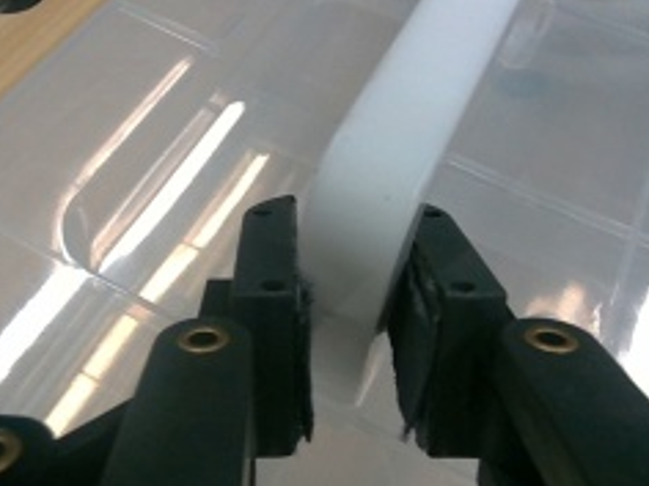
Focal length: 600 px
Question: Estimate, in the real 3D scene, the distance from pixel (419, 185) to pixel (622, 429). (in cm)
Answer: around 4.4 cm

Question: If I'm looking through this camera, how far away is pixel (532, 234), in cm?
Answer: around 33.9 cm

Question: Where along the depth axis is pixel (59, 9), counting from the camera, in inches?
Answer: around 15.8 in

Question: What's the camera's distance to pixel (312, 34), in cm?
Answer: around 40.8 cm

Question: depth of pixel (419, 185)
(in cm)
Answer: around 9.1 cm

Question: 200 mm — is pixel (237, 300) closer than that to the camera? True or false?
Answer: true

